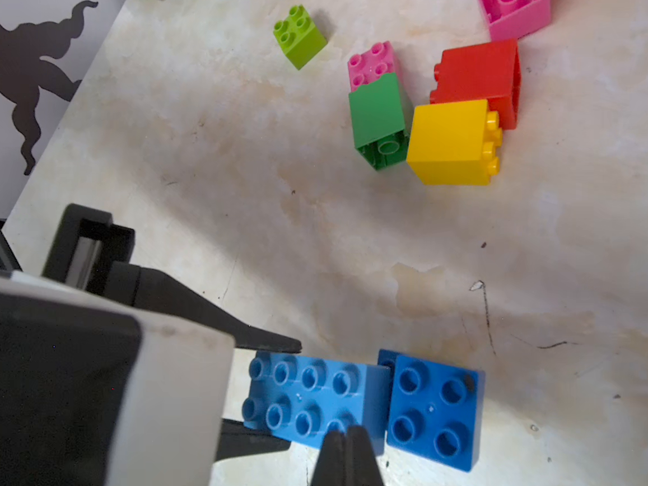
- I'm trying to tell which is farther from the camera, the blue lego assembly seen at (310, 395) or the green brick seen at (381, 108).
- the green brick
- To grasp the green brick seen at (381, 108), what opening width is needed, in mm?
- 36 millimeters
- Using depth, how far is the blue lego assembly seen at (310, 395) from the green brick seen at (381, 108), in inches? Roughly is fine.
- 6 inches
